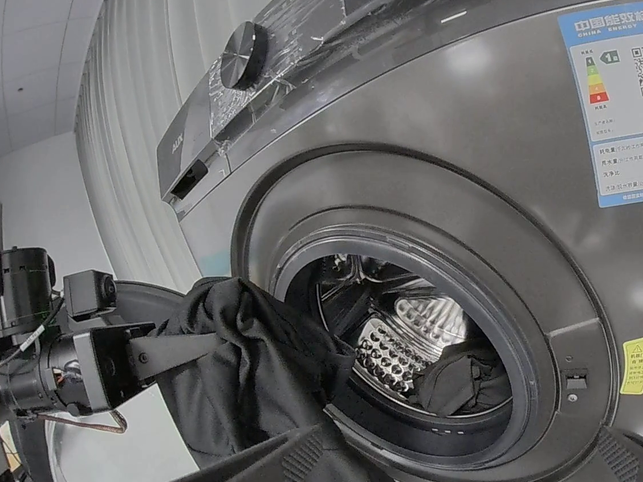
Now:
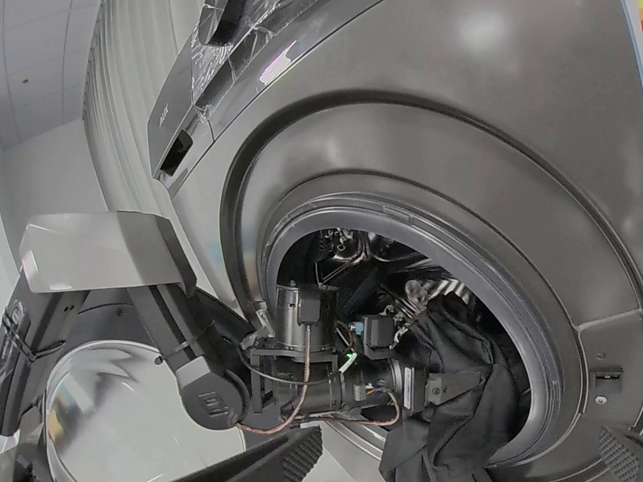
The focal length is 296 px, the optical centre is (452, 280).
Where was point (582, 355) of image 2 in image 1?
[554, 358]
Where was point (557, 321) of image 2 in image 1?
[531, 330]
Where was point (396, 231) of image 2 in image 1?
[397, 257]
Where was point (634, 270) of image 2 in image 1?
[589, 287]
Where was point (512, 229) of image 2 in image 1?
[491, 256]
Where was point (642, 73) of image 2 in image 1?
[589, 136]
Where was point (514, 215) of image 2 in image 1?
[492, 244]
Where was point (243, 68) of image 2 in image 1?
[263, 112]
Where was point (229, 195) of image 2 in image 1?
[242, 222]
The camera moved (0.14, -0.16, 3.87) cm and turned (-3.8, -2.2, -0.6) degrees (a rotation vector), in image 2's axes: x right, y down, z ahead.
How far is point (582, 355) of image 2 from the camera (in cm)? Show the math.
Same point in image 1: (554, 358)
Lens distortion: too large to triangulate
Depth ≈ 18.3 cm
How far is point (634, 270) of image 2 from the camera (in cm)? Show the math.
Same point in image 1: (589, 287)
Lens distortion: too large to triangulate
Depth ≈ 13.8 cm
